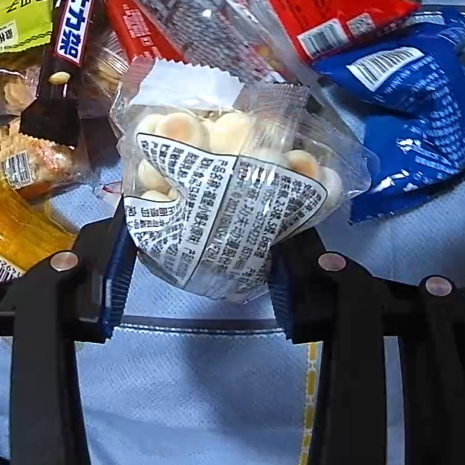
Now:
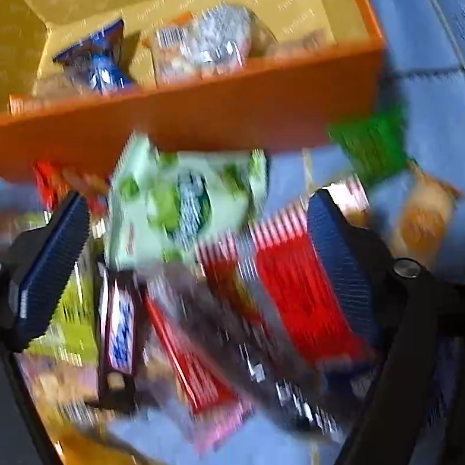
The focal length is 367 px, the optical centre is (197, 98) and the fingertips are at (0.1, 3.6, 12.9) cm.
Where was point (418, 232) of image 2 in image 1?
out of view
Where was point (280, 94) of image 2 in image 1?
out of view
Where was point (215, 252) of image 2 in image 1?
out of view
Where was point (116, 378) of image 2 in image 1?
[60, 71]
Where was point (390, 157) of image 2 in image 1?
out of view
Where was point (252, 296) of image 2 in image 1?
out of view
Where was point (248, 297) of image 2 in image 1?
out of view
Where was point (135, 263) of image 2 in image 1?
out of view
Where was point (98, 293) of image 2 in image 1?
out of view
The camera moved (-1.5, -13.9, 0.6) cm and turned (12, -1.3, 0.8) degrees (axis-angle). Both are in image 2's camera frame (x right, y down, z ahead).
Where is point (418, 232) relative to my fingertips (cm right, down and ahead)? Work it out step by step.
In image 1: out of view, so can't triangulate
Estimated depth ~ 19.1 cm
Right of the camera ~ 14.1 cm
Down from the camera ~ 8.6 cm
Offset = (right, down, depth) - fingertips = (14.1, 8.6, 19.1) - (0.1, 3.6, 12.9) = (14.0, 5.0, 6.2) cm
Would closing now pinch that exact spot? no
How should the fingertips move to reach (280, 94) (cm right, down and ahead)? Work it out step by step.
In image 1: out of view, so can't triangulate
Estimated depth ~ 19.5 cm
Right of the camera = (x - centre x) * depth / focal length = (280 - 197) * 19.5 / 367 = 4.4 cm
Down from the camera = (y - centre y) * depth / focal length = (94 - 98) * 19.5 / 367 = -0.2 cm
Offset = (right, down, depth) - fingertips = (4.4, -0.2, 19.5) - (0.1, 3.6, 12.9) = (4.3, -3.8, 6.6) cm
Would closing now pinch that exact spot? no
